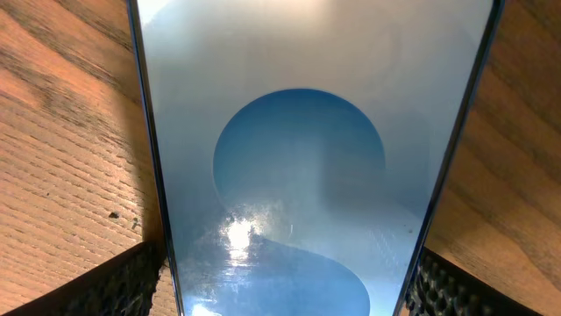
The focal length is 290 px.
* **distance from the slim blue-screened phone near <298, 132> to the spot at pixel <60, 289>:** 6.5 cm
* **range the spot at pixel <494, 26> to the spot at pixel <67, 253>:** 14.3 cm
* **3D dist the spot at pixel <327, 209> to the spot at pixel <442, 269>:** 3.3 cm
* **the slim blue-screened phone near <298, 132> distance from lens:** 7.1 cm
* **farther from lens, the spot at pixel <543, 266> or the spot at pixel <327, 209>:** The spot at pixel <543, 266>
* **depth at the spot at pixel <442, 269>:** 7.4 cm
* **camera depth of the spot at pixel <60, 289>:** 6.2 cm
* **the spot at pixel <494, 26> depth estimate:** 6.6 cm
